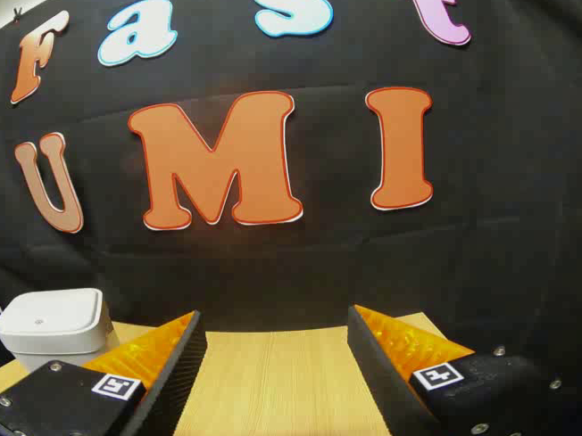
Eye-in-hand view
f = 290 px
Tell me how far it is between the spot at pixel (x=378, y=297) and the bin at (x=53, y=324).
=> 66.6 centimetres.
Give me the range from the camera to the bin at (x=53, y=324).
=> 28.0 centimetres.
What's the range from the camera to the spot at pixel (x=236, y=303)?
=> 62.3 centimetres.
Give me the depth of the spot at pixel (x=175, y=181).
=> 52.2 centimetres.
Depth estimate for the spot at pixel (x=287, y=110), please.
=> 51.8 centimetres.
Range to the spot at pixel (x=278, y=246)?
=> 59.0 centimetres.
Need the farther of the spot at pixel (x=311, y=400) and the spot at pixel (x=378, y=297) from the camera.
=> The spot at pixel (x=378, y=297).
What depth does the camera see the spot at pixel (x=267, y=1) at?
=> 47.4 centimetres.
